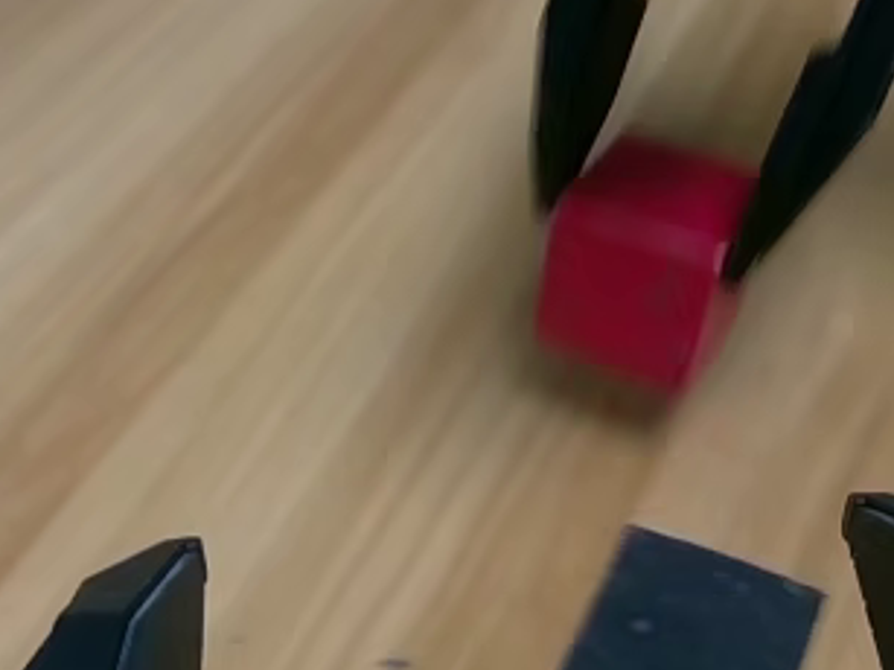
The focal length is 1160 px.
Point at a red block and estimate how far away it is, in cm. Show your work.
Location: (636, 298)
Opposite edges: (608, 369), (682, 148)
Size in the image = √((682 - 608)² + (369 - 148)²) = 233 px
Real size ≈ 5.4 cm
Depth = focal length × real size / size in the image = 1160 × 5.4 / 233 = 26.9 cm
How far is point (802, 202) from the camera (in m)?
0.237
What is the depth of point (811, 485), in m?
0.287
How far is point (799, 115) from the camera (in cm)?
23.4
